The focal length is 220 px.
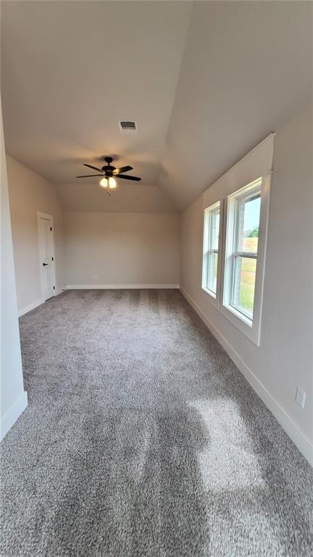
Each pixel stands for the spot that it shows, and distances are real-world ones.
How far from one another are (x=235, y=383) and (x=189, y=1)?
2891 millimetres

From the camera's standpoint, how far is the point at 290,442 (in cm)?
148

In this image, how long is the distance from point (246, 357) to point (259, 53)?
7.75ft

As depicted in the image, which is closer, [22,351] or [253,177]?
[253,177]

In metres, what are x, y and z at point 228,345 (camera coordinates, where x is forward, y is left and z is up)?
(2.69, -0.87, -0.81)

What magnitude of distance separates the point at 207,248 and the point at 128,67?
2.72 m

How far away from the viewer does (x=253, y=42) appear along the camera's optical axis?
4.39ft

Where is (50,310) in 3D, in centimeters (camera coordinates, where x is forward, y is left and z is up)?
(448, 215, -65)

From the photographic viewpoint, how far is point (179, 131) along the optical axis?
277cm

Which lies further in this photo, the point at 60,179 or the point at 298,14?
the point at 60,179

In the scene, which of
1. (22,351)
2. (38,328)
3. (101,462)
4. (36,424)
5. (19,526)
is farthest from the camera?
(38,328)

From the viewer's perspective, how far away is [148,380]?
86.0 inches

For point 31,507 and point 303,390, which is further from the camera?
point 303,390

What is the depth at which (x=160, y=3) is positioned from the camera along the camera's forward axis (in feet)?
4.64

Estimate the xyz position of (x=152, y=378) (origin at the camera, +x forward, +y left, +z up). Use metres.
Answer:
(2.21, 0.04, -1.00)

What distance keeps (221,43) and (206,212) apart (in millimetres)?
2427

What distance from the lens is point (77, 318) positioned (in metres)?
4.04

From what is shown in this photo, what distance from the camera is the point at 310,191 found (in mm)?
1390

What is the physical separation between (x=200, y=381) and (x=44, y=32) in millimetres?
3115

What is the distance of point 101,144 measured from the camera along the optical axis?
3334 mm

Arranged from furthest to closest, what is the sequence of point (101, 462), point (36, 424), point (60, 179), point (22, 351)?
1. point (60, 179)
2. point (22, 351)
3. point (36, 424)
4. point (101, 462)

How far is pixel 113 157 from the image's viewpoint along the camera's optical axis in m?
3.79

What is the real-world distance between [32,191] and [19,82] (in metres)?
2.76
